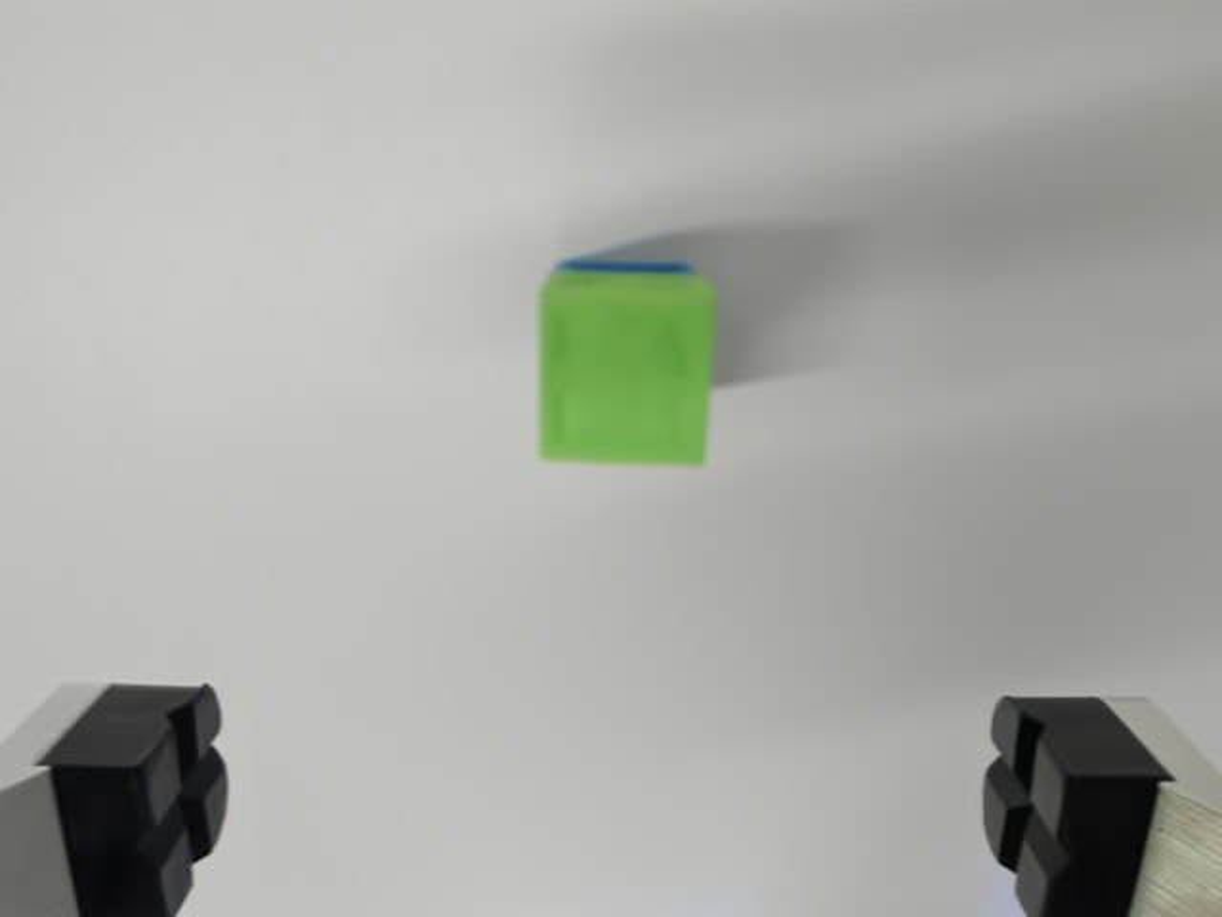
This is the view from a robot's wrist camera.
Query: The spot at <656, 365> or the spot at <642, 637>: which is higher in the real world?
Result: The spot at <656, 365>
